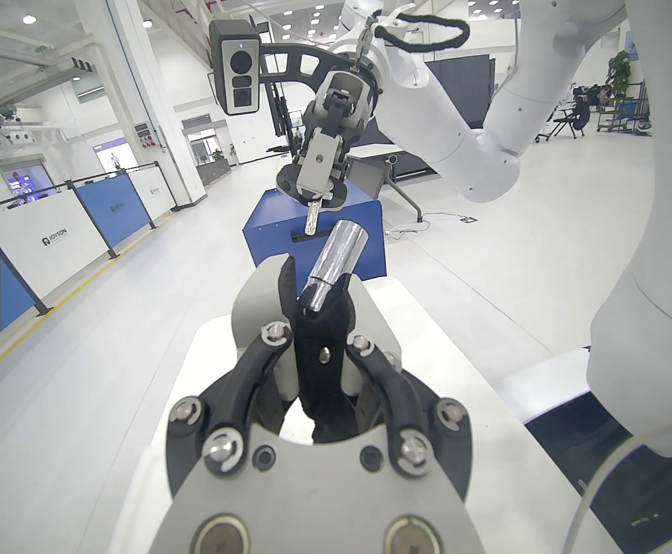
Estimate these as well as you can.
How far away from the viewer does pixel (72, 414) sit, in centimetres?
roughly 127 cm

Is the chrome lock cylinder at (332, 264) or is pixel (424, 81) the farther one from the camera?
pixel (424, 81)

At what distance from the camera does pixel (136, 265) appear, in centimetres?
roughly 322 cm

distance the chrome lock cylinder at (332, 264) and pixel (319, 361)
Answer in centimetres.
roughly 5 cm

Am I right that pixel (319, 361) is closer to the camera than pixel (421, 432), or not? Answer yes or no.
no

